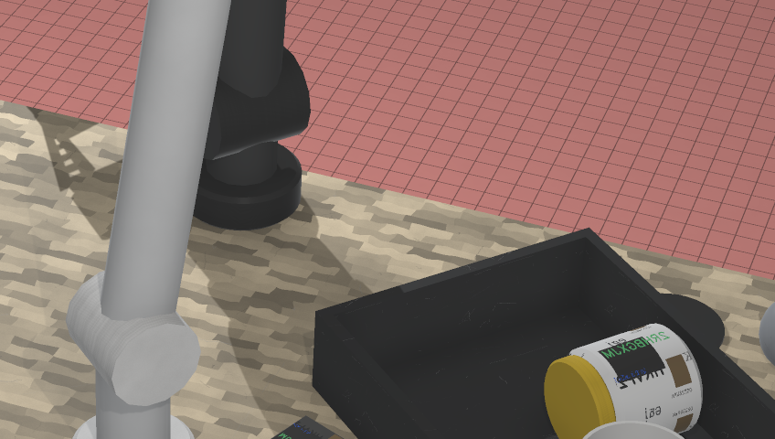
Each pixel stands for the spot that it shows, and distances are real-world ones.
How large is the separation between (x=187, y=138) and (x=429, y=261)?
0.481m

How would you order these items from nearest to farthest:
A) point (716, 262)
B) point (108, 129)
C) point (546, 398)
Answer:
1. point (546, 398)
2. point (108, 129)
3. point (716, 262)

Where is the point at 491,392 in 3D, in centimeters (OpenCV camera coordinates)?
(8.3, 13.9, 209.8)

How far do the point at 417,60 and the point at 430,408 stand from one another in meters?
2.104

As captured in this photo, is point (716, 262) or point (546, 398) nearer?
point (546, 398)

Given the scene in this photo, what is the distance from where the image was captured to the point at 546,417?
2.076m

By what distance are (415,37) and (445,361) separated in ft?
6.938

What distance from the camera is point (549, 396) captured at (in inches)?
80.28

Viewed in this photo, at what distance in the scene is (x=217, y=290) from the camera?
219.7cm

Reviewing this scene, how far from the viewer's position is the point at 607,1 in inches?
170.42

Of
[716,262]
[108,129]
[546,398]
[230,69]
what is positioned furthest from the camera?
[716,262]

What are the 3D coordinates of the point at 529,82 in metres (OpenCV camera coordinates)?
(0.223, -0.215, 4.106)

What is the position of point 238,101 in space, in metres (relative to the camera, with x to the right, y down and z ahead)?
(-0.126, -0.099, 2.207)

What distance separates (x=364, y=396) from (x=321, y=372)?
7.0cm

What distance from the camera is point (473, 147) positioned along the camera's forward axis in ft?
12.944

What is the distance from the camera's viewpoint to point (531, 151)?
3945mm

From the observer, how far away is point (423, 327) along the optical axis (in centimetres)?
211.4

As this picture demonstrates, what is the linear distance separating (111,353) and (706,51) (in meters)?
2.473

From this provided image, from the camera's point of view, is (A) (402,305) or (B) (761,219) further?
(B) (761,219)

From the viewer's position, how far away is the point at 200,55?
5.827 feet

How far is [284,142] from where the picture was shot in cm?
393.1

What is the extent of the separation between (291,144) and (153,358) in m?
2.051
